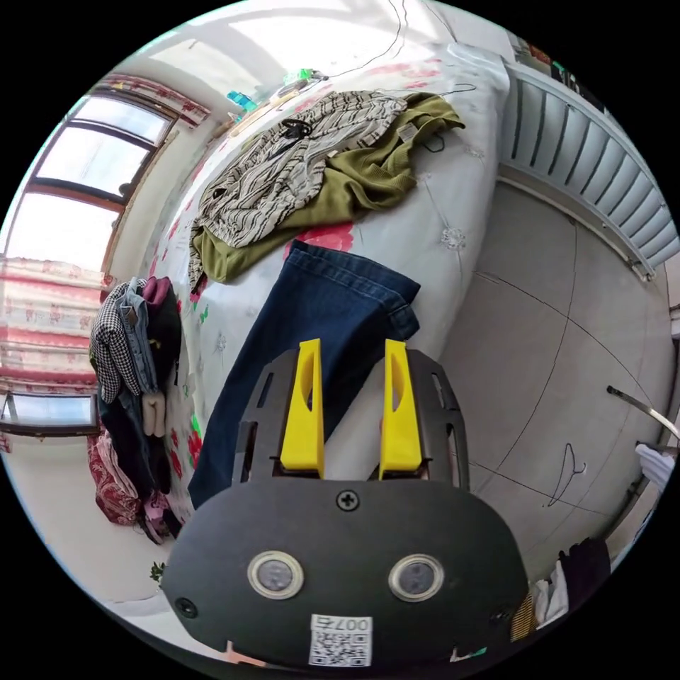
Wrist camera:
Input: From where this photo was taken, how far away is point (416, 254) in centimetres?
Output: approx. 19.3 centimeters
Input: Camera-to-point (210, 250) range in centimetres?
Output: approx. 37.1 centimeters
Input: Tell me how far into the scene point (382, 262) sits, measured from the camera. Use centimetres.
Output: approx. 20.9 centimeters
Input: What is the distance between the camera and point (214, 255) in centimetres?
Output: approx. 37.2 centimeters
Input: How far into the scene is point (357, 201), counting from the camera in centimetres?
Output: approx. 20.2 centimeters
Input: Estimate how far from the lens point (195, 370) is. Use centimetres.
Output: approx. 39.5 centimeters
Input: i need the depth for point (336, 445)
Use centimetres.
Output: approx. 21.8 centimeters
